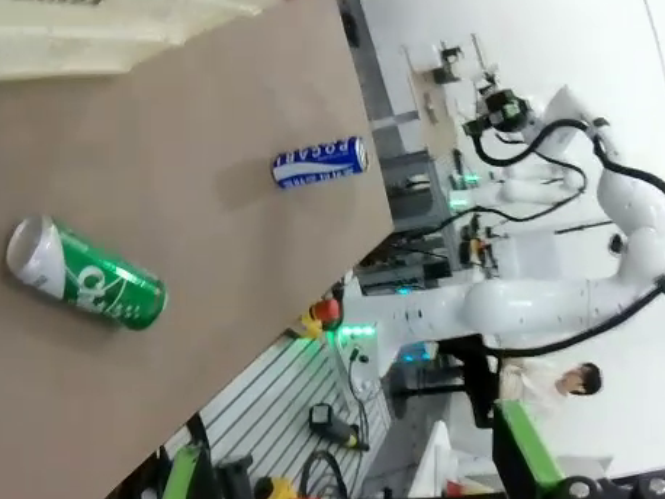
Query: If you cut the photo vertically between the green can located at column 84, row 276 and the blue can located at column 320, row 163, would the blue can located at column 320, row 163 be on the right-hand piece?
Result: yes
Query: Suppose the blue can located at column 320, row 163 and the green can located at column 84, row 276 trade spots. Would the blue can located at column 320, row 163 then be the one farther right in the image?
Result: no
